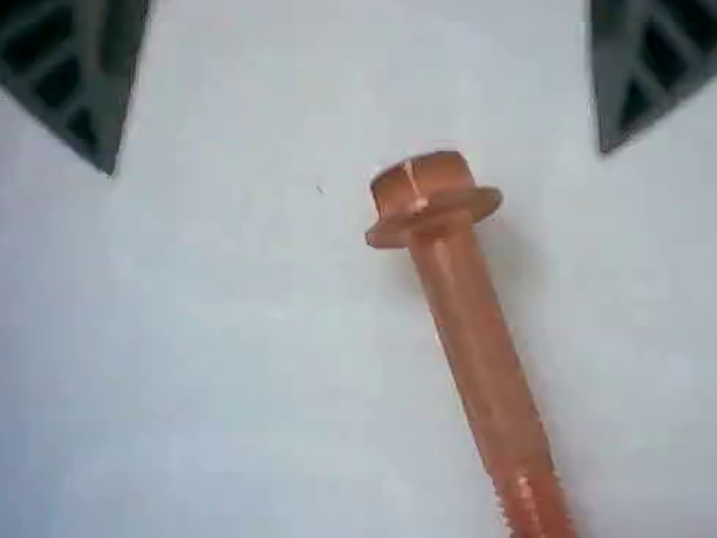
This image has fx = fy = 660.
> Looking at this photo, what's the depth of the point at column 53, row 368 (m)?
0.23 meters.
> The point at column 37, row 365 — depth (m)?
0.23 meters.
> What's the 3D distance the point at column 593, row 351 to the point at column 574, row 455 (m)?
0.04 meters.
> What's the depth to the point at column 606, row 430 (m)?
0.23 meters.
